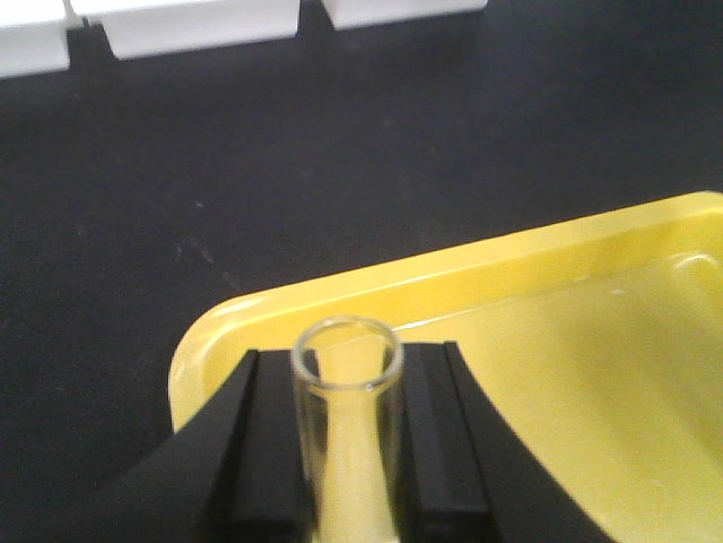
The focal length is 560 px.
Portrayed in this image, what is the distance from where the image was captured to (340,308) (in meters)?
0.27

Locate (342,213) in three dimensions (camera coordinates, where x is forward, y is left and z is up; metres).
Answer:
(0.327, 0.004, 0.020)

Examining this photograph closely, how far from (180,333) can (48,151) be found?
151mm

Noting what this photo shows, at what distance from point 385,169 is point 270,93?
9.9 centimetres

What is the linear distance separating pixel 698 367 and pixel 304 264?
0.699 ft

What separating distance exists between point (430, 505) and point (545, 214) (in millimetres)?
294

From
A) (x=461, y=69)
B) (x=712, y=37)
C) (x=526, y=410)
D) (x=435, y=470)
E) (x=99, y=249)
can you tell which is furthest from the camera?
(x=712, y=37)

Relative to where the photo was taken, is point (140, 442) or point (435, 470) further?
point (140, 442)

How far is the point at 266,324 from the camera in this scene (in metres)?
0.26

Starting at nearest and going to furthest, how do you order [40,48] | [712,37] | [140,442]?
1. [140,442]
2. [40,48]
3. [712,37]

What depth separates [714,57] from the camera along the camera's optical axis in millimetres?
443

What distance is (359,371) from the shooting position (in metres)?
0.10

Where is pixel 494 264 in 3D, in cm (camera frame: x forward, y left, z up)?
(28.0, -7.3, -0.8)

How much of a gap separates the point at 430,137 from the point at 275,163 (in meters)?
0.10

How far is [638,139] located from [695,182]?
45mm

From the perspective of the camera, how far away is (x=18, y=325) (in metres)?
0.28

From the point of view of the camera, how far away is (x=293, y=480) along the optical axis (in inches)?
3.05

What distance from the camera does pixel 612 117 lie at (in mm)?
393

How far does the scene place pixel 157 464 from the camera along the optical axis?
73 mm

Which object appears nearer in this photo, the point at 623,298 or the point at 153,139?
the point at 623,298

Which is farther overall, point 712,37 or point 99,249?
point 712,37

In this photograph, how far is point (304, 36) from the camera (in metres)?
0.41

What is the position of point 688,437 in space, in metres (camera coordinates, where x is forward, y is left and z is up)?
(0.271, -0.164, -0.091)
